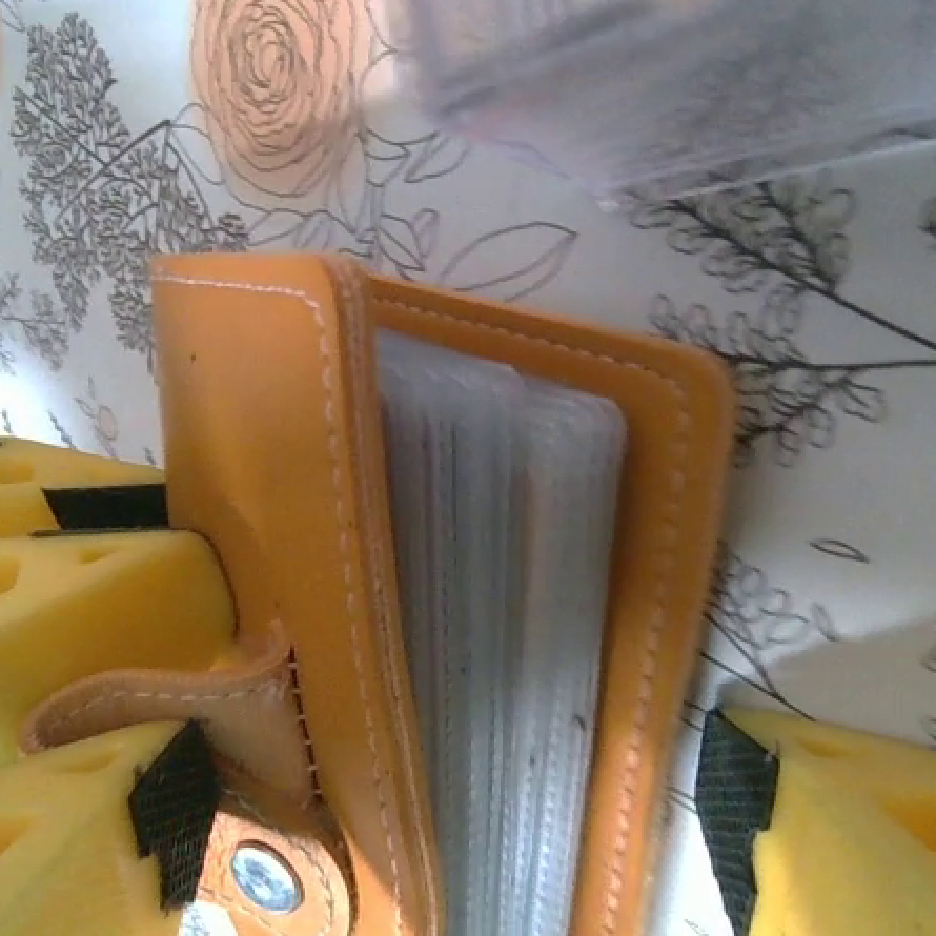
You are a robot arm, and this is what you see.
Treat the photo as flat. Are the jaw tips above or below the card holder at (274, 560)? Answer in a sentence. The jaw tips appear below the card holder at (274, 560) in the photo.
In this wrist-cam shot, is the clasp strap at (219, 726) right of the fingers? No
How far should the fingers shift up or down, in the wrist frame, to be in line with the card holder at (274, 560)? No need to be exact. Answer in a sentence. You need 2 centimetres up.
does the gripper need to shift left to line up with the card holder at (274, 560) Yes
